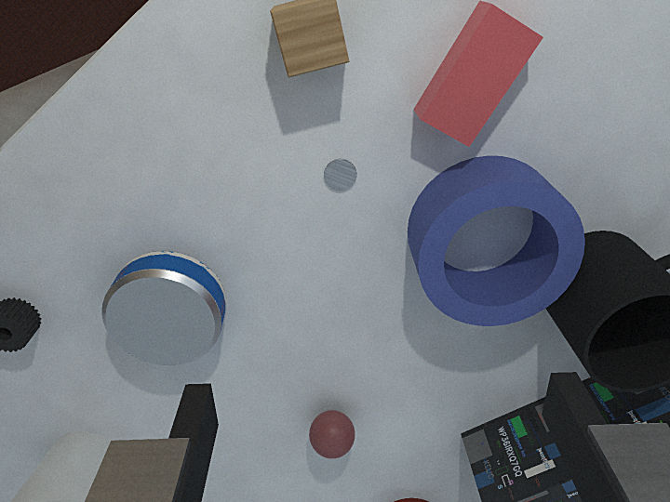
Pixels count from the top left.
Prompt: camera to the mug at pixel (631, 330) distance pls
(in m)
Response: 0.415 m

Prompt: depth check: the ball at pixel (331, 434) beyond the can at pixel (165, 308)? (yes/no)
Response: Yes

Prompt: the depth at the coin at pixel (340, 174)? (in m)
Response: 0.377 m

